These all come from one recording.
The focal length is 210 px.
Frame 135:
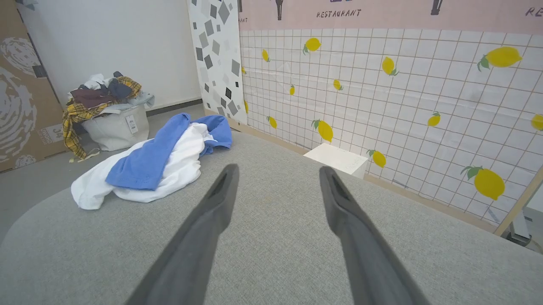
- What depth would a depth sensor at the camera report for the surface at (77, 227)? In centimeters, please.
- about 30.2 centimeters
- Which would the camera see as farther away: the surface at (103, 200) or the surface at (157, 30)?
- the surface at (157, 30)
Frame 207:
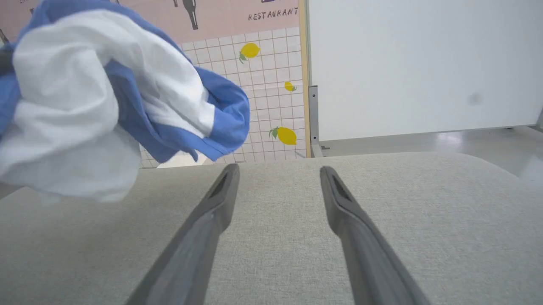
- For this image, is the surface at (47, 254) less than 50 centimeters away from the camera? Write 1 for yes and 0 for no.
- 1
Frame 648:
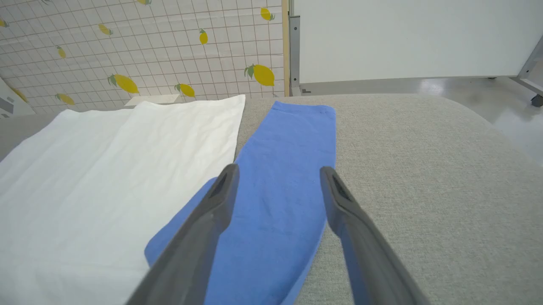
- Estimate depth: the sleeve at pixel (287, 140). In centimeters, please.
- about 27.0 centimeters
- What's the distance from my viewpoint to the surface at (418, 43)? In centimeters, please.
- about 88.9 centimeters
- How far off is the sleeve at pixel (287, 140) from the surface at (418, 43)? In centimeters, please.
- about 99.0 centimeters
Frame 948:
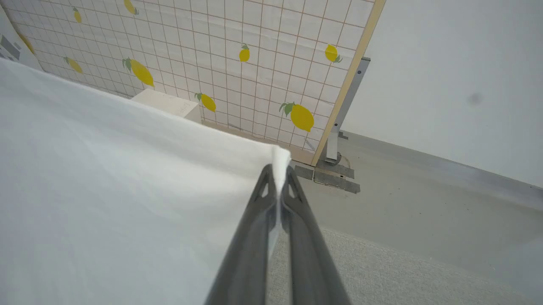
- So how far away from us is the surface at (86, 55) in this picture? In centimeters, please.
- about 76.0 centimeters
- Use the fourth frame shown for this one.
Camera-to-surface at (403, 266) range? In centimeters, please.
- about 24.4 centimeters
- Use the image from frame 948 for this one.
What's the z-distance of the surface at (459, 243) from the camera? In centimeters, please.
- about 67.0 centimeters
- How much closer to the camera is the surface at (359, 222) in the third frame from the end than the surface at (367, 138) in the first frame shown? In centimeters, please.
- 77.8 centimeters
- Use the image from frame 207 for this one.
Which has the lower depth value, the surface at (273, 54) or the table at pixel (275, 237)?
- the table at pixel (275, 237)
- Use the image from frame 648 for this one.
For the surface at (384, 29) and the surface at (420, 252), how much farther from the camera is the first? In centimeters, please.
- about 69.7 centimeters
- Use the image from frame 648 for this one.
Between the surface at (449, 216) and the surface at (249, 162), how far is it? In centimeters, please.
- about 20.2 centimeters
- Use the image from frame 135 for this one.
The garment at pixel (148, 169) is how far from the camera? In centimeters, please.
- about 35.1 centimeters
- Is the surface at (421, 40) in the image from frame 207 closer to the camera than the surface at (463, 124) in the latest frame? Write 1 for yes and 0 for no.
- 0
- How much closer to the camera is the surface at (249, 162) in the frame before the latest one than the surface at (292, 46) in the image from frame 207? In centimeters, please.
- 51.4 centimeters
